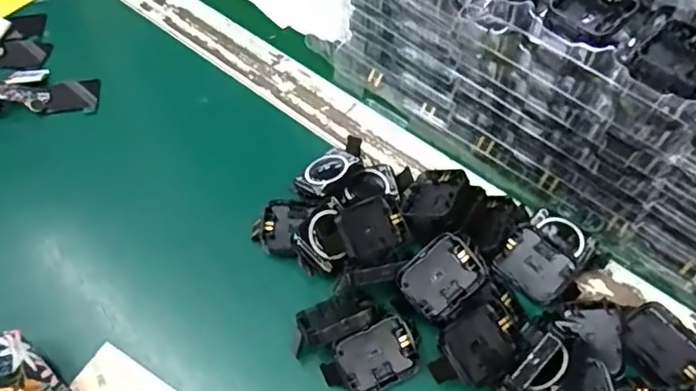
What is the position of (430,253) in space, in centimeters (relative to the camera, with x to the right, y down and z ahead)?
(4.4, 3.1, 30.0)

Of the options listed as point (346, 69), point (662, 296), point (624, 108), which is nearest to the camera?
point (624, 108)

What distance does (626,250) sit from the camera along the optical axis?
1.059ft

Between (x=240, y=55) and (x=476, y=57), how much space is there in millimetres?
188

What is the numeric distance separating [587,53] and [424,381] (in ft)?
0.60

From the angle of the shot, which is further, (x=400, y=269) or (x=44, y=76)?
(x=44, y=76)

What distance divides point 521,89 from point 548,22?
0.04 meters

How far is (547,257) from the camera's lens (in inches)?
12.77

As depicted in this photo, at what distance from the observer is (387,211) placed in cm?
33.5

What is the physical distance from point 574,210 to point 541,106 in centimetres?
6.8

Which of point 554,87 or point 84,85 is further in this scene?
point 84,85

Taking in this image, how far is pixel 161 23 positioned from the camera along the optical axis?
451mm

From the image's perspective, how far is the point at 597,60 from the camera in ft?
0.93

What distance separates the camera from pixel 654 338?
300 millimetres

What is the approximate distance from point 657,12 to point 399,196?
16.5 centimetres

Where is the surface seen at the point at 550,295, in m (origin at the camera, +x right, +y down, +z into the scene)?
(0.110, 0.054, 0.311)

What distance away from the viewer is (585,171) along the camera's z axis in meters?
0.32

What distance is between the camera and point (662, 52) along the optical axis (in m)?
0.27

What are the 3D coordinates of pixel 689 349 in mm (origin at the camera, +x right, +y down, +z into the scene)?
(176, 79, 296)

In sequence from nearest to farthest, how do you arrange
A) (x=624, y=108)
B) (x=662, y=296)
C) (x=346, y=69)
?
(x=624, y=108), (x=662, y=296), (x=346, y=69)

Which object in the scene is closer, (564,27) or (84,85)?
(564,27)

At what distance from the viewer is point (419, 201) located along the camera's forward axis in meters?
0.35

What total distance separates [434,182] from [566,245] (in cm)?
8.6
